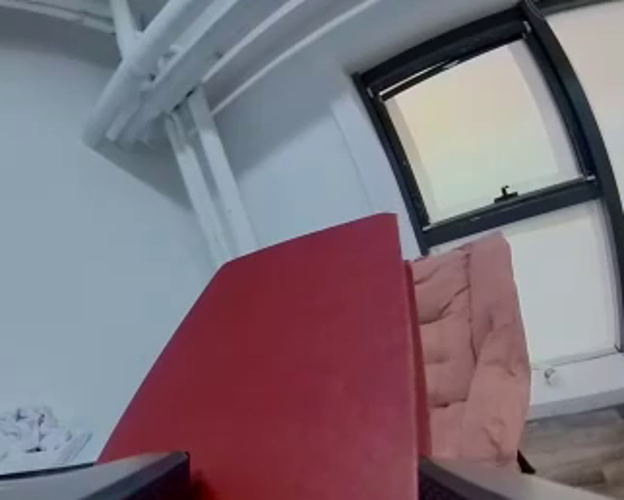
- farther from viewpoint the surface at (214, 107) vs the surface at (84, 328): the surface at (214, 107)
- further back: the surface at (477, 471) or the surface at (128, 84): the surface at (128, 84)
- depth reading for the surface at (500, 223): 1.2 m
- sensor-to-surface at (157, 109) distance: 1.3 m
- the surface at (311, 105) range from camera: 1.3 m
